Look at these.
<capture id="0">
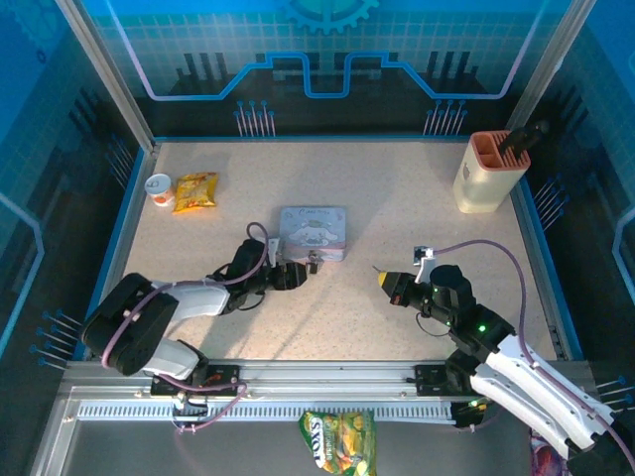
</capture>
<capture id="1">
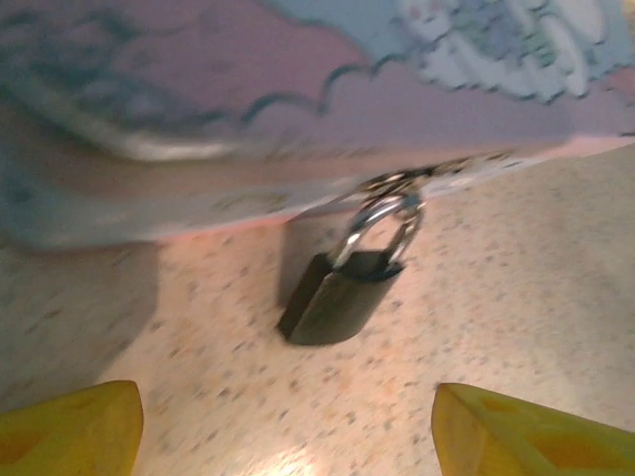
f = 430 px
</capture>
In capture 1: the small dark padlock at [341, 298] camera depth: 116 millimeters
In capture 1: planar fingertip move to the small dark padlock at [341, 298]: 15 millimeters right, then 8 millimeters up
